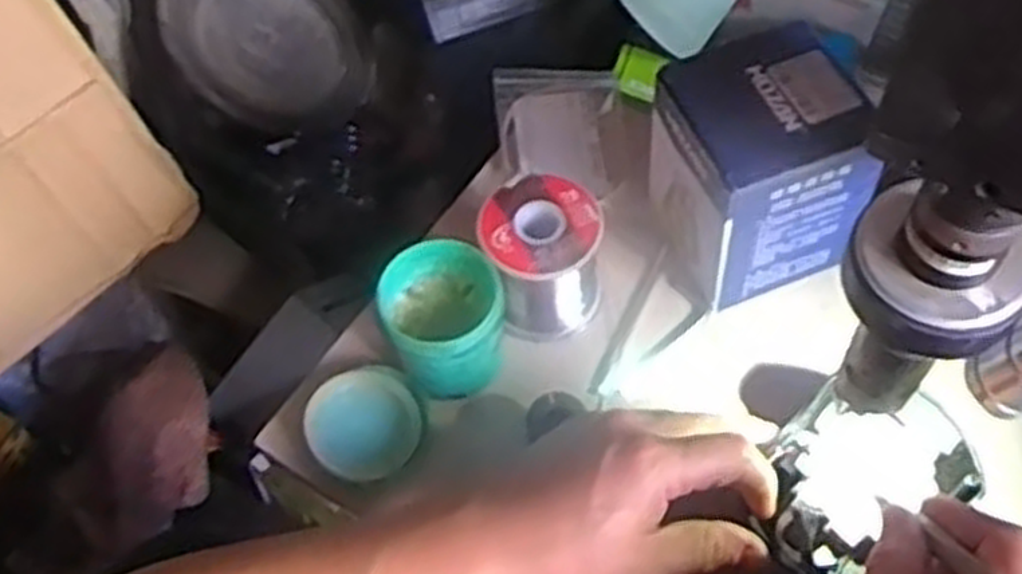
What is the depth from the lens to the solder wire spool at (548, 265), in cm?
56.0
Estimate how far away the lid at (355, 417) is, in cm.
54.2
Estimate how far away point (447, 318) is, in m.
0.514
